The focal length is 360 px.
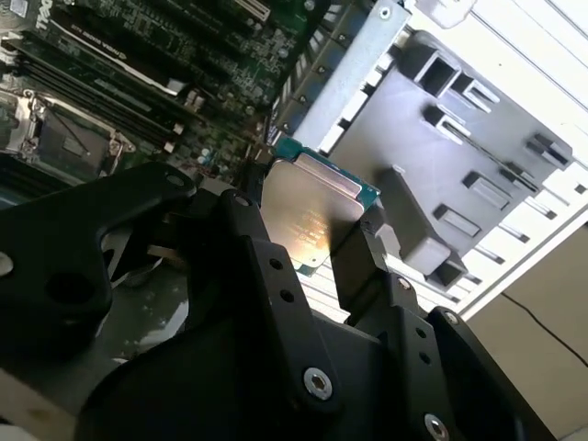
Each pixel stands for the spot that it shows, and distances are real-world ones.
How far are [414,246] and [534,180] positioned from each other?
192 millimetres

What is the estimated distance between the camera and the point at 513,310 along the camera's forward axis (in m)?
1.692

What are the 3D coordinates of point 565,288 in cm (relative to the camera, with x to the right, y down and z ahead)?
(120.8, 30.2, 159.5)

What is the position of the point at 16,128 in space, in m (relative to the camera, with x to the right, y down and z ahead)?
(-0.259, -0.086, 0.336)

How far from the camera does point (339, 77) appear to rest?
0.179 m

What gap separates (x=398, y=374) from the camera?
0.078 meters

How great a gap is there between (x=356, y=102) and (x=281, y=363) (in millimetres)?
330

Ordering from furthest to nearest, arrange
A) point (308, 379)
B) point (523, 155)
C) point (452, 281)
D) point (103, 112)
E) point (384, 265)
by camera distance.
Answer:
point (452, 281)
point (523, 155)
point (103, 112)
point (384, 265)
point (308, 379)

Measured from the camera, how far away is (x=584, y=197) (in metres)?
0.416

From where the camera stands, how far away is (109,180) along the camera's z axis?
0.299 feet

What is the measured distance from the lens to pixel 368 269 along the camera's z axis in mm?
129

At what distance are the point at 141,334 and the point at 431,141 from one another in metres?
0.333

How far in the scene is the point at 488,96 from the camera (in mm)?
326

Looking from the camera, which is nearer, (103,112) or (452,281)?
(103,112)

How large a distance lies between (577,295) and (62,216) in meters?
2.070

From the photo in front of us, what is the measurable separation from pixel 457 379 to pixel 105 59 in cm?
27.8

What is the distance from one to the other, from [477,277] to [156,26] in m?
0.464

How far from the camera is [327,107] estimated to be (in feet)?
0.614

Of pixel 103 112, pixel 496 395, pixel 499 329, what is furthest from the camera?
pixel 499 329

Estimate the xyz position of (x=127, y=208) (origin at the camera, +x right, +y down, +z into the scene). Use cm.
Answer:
(-3.9, -0.3, 8.6)

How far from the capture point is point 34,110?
330 mm

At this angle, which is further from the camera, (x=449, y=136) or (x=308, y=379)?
(x=449, y=136)
